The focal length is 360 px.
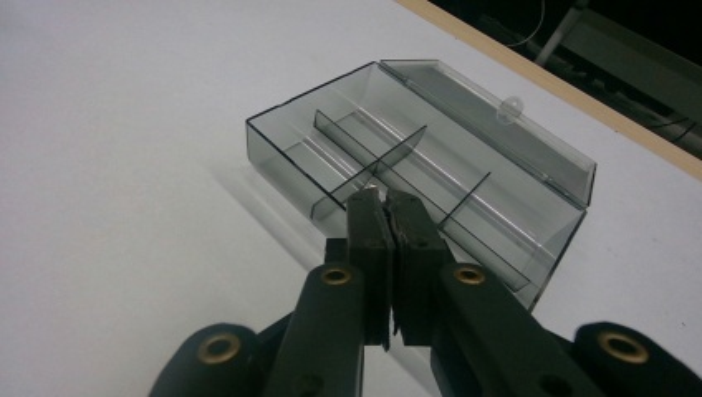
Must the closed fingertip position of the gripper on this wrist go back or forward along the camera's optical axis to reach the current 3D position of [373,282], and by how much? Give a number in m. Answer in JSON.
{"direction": "back", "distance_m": 0.033}

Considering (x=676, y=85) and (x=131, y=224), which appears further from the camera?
(x=676, y=85)

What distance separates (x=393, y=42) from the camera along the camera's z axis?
1.293 ft

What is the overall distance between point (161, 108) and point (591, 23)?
167.2cm

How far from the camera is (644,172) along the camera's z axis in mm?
339

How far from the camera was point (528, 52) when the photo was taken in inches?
64.60

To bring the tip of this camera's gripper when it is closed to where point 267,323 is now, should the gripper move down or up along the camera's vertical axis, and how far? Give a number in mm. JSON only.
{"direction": "down", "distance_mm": 59}

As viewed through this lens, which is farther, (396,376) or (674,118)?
(674,118)

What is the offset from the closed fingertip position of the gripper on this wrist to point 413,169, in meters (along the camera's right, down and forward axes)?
(0.039, -0.028, 0.164)

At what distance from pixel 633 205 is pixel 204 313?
34.6 centimetres

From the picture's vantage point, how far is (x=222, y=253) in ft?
0.677

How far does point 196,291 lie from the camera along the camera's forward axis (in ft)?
0.624

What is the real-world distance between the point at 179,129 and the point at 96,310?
0.131 m

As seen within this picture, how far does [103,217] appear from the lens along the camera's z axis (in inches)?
8.05

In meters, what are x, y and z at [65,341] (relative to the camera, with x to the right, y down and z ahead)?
(-0.131, 0.066, 0.165)

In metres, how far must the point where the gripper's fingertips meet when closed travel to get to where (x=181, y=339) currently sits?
0.128

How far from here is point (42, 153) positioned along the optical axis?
0.727ft

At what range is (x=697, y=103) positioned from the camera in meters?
1.290

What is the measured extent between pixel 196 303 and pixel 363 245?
0.143 m

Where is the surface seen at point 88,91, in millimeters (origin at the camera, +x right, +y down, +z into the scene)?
(-190, -77, 259)

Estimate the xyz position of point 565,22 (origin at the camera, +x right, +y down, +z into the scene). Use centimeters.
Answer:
(86.1, -70.4, 142.9)

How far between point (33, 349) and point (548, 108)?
0.441 metres

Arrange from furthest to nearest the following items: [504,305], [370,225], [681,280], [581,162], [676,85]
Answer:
[676,85] → [581,162] → [681,280] → [370,225] → [504,305]

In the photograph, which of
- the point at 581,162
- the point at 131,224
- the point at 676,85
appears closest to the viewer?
the point at 131,224

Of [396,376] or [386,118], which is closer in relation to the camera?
[396,376]

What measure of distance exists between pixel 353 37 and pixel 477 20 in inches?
63.83

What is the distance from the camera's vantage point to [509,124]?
0.338 meters
